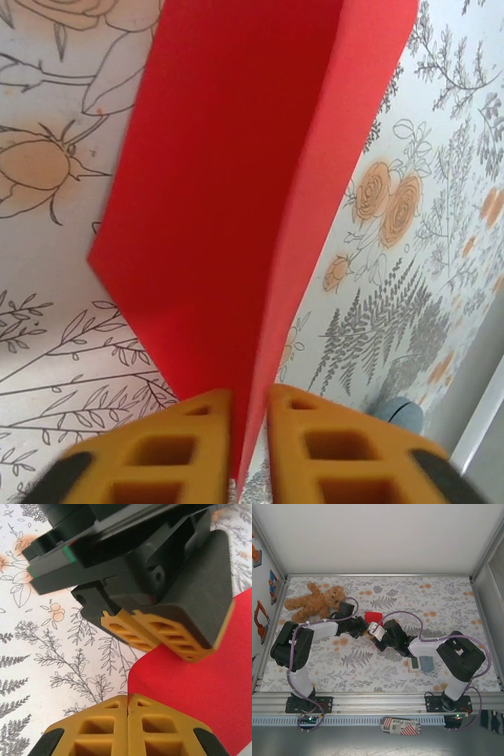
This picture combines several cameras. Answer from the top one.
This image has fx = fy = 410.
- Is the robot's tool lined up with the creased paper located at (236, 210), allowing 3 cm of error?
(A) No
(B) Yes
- (A)
